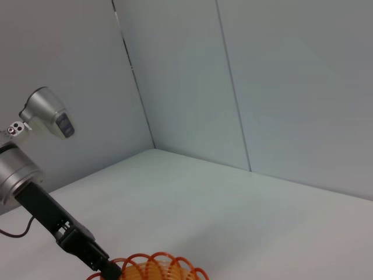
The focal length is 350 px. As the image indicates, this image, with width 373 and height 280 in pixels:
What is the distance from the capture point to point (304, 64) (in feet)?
1.632

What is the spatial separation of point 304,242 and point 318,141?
0.161 m

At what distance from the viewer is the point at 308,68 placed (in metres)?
0.493

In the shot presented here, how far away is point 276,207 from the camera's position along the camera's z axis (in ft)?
1.733

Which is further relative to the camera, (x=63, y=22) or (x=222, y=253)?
(x=63, y=22)

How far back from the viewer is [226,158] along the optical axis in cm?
73.4

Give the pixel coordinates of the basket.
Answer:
(154, 270)

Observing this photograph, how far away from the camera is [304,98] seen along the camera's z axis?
51.8 cm

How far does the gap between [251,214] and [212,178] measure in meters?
0.168

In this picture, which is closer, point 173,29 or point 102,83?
point 173,29

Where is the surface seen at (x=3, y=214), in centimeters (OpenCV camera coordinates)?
(-41.3, 16.2, 78.6)

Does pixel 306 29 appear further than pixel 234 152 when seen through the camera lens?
No

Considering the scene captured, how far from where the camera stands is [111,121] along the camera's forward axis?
3.068 feet

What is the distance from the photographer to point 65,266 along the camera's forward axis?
1.718 ft

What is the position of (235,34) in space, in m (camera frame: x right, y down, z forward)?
(0.075, -0.176, 0.584)

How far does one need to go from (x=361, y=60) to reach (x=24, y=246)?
23.42 inches

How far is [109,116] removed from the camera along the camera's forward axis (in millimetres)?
932

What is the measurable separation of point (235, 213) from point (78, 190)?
42.5 cm
